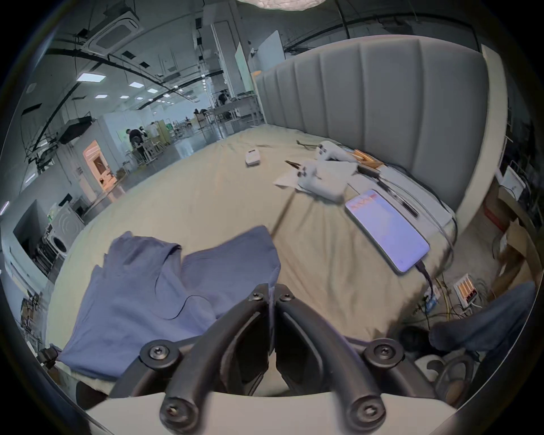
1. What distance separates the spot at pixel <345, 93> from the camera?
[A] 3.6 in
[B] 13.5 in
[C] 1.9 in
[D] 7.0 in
[B] 13.5 in
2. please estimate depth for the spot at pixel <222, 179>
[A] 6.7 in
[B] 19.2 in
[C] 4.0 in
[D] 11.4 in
[B] 19.2 in
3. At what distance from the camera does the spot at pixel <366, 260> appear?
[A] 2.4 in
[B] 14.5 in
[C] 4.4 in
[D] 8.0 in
[D] 8.0 in
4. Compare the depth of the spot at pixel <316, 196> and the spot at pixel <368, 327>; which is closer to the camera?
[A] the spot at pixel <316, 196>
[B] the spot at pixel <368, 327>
[B] the spot at pixel <368, 327>
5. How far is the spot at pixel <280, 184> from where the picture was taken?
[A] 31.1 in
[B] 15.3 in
[B] 15.3 in
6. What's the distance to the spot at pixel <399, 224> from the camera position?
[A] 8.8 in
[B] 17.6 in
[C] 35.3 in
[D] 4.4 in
[A] 8.8 in
